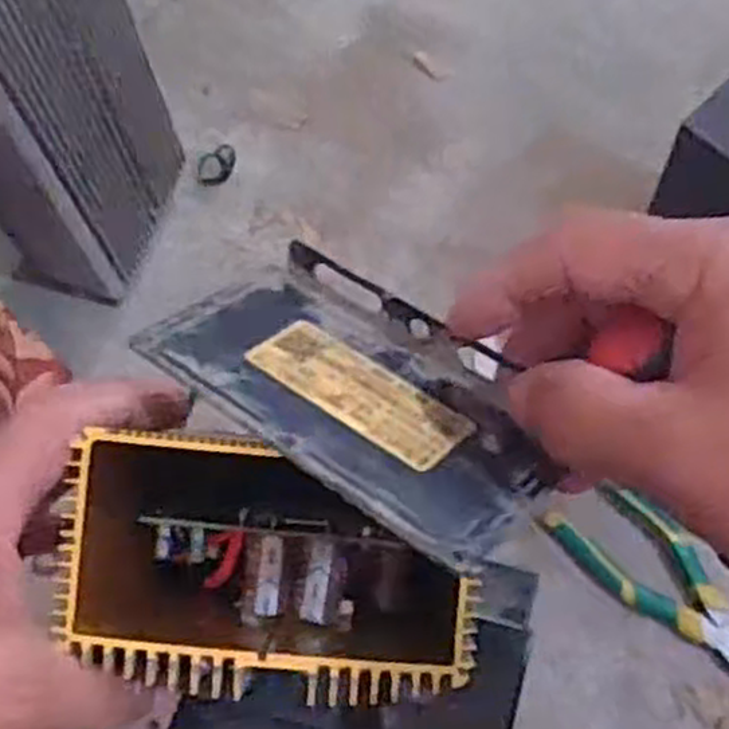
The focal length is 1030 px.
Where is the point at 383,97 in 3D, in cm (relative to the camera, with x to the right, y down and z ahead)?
(1.6, -22.2, 86.4)

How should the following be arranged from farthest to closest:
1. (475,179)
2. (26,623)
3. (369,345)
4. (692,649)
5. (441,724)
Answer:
1. (475,179)
2. (692,649)
3. (441,724)
4. (369,345)
5. (26,623)

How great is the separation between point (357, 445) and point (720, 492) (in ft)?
0.308

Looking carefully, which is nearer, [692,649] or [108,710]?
[108,710]

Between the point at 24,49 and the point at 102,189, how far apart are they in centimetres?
14.2

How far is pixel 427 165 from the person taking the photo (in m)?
0.839

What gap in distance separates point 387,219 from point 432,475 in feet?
1.855

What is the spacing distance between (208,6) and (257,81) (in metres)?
0.085

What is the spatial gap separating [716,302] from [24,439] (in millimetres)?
185

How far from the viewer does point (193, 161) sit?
0.838 meters

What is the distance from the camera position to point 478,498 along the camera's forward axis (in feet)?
0.887

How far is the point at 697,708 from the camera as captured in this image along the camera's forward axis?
2.352ft

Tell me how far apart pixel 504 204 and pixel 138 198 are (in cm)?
27.7

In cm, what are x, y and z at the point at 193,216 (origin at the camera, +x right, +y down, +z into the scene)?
(-13.7, -11.9, 83.2)

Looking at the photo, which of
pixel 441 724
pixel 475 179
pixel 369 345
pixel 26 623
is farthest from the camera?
pixel 475 179

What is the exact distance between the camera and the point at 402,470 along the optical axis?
0.274 metres

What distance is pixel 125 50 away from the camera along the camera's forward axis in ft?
2.198

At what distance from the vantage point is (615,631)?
735 mm

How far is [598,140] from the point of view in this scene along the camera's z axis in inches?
32.08

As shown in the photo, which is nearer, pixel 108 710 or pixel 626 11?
pixel 108 710

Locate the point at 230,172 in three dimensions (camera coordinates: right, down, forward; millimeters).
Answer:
(-109, -155, 839)

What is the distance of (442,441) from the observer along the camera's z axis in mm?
284

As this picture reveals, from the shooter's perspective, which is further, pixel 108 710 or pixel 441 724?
pixel 441 724
